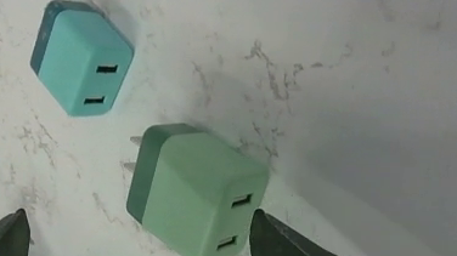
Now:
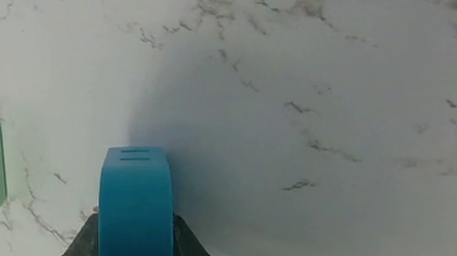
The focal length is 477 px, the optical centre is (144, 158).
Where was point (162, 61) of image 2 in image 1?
out of view
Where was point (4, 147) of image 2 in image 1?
[263, 199]
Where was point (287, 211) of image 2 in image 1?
out of view
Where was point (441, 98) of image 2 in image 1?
out of view
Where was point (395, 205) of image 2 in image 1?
out of view
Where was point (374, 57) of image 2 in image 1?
out of view
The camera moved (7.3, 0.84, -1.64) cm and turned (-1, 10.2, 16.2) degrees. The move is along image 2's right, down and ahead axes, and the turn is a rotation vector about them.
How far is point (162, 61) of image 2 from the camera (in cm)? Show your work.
Same point in image 1: out of view, so can't triangulate
Depth ≈ 14.1 cm
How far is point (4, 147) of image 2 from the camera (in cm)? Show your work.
Same point in image 1: (263, 199)
Lens distortion: small
With the camera's turn undone = (263, 199) rotated by (1, -10.2, -16.2) degrees = (182, 168)
Parallax in x = 182 - 4 = 178 px
Pixels from centre = 182 - 144 = 38 px
Depth = (focal length * move right - pixels from centre * move ahead) / parallax = (477 * 7.3 - 38 * (-1.64)) / 178 = (3482.1 - (-62.32)) / 178 = 3544.42 / 178 = 19.9 cm
